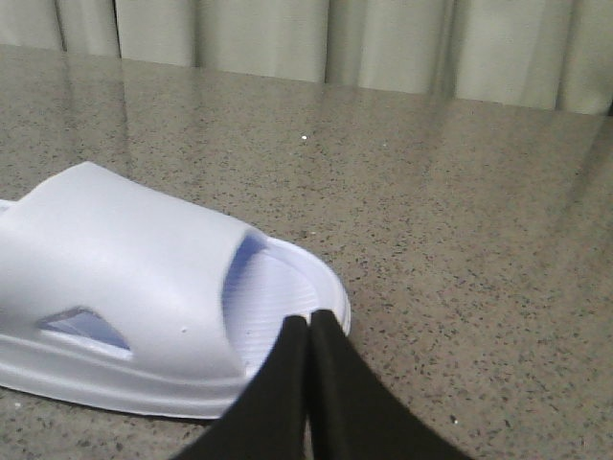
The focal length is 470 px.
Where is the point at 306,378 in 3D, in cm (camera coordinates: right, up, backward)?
(-0.1, -2.9, -8.6)

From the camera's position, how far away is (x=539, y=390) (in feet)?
0.627

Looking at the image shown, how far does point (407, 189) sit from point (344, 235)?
8.8 cm

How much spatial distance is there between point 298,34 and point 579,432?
510 mm

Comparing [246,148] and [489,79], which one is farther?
[489,79]

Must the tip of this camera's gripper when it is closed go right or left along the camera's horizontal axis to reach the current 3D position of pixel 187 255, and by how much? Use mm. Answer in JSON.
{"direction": "left", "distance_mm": 45}

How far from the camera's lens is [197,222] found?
0.187 m

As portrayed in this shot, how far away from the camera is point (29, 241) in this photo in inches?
6.08

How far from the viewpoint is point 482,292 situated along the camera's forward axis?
9.62 inches

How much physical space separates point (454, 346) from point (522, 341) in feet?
0.111

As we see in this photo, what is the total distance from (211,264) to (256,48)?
1.560ft

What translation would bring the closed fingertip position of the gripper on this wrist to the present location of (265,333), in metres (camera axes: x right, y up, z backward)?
(-0.018, -0.011, -0.062)

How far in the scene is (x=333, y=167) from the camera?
36.7 cm

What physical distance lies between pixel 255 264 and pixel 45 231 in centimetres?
8.4

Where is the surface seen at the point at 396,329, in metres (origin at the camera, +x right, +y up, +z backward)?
(0.039, -0.050, -0.214)

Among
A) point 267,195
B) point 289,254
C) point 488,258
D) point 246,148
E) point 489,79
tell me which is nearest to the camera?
point 289,254

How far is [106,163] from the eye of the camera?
1.096 ft

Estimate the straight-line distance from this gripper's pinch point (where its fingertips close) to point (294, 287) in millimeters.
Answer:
84

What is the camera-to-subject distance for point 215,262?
171 millimetres

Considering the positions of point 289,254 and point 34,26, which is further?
point 34,26

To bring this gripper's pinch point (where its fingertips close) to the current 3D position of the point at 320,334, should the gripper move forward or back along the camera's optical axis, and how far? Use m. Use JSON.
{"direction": "back", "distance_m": 0.018}

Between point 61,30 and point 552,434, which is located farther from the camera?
point 61,30

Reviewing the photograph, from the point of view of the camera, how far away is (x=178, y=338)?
151 millimetres

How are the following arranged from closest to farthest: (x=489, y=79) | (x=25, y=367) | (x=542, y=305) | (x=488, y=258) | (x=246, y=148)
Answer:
1. (x=25, y=367)
2. (x=542, y=305)
3. (x=488, y=258)
4. (x=246, y=148)
5. (x=489, y=79)

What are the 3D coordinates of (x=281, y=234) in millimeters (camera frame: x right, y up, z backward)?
(-17, -8, -275)

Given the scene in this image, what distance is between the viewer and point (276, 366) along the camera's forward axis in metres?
0.087

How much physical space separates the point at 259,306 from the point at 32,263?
0.082 meters
